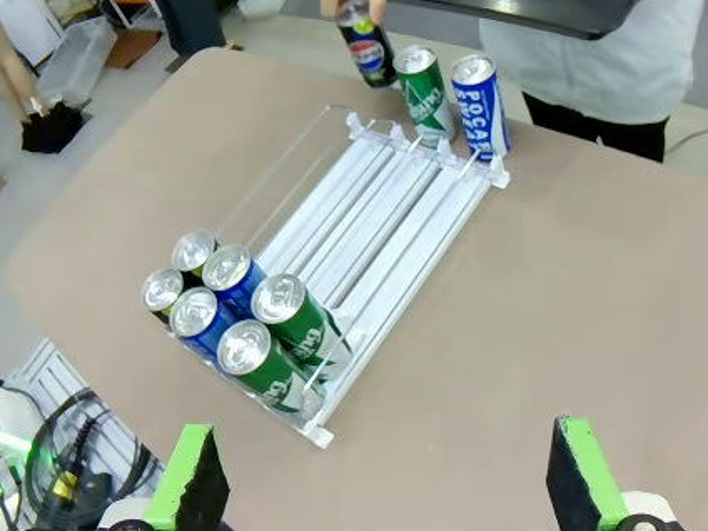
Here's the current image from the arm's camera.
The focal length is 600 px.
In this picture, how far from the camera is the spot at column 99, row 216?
93.6 cm.
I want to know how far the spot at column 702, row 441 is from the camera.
46.9 cm.
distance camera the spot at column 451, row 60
219.9 cm.
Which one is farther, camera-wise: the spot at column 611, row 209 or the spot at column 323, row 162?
The spot at column 323, row 162.
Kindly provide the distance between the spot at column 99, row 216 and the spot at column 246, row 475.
53.9 cm.
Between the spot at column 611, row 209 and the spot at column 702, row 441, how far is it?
27.8 cm.
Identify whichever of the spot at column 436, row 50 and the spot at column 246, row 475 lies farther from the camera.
The spot at column 436, row 50.
